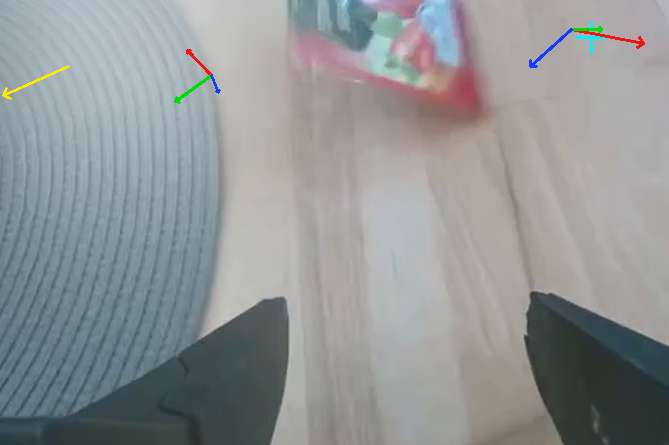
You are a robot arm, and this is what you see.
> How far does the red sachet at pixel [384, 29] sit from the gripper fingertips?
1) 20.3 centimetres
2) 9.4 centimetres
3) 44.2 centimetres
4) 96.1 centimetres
2
